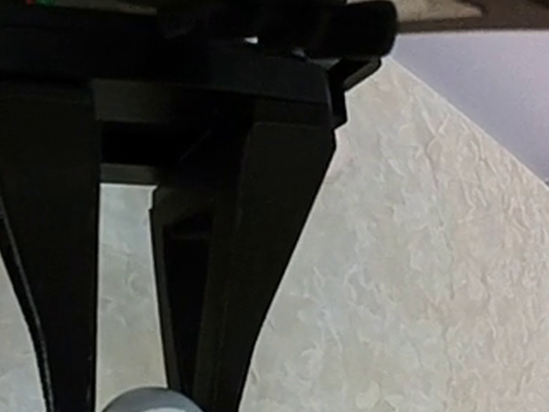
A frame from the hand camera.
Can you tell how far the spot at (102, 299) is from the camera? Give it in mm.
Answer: ~311 mm
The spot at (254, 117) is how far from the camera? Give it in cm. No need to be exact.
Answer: ~11 cm
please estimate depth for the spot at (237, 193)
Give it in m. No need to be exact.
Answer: ~0.11 m
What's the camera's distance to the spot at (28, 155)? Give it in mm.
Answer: ~89 mm
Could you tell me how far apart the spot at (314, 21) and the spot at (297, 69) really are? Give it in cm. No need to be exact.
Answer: ~5 cm
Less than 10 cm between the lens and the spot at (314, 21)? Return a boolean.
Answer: true
